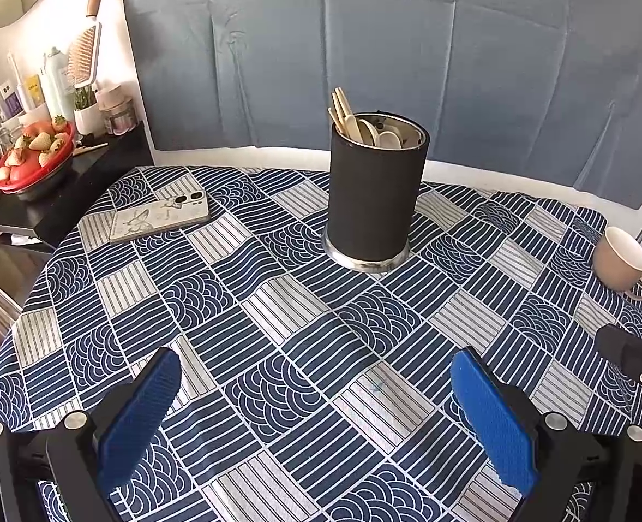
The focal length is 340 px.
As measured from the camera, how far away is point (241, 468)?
247 millimetres

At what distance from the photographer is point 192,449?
0.254 m

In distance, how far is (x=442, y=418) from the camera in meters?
0.282

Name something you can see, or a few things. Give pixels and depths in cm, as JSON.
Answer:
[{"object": "creased grey-blue sheet", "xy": [424, 20], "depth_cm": 41.0}, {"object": "white patterned case", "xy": [159, 219], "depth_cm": 46.3}, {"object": "round tabletop", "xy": [260, 336], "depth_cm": 34.4}, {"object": "pale wooden chopsticks", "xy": [343, 110], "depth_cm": 35.5}]

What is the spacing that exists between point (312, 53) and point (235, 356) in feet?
1.547

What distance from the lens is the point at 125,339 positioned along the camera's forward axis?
329 mm

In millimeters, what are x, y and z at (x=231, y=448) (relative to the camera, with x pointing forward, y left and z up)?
(259, 79, -168)

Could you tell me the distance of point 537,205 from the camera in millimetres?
526

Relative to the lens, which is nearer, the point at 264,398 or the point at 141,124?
the point at 264,398

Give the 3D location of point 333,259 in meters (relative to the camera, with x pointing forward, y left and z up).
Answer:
(0.426, -0.015, 0.002)

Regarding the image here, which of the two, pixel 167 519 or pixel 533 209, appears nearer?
pixel 167 519

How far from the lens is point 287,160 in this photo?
0.627 meters

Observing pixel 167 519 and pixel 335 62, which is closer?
pixel 167 519

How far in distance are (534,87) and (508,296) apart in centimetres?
37.9

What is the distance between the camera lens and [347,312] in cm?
36.9

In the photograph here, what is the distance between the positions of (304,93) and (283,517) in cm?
59.5

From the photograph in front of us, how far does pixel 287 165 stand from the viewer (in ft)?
2.077

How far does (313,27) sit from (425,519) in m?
0.644
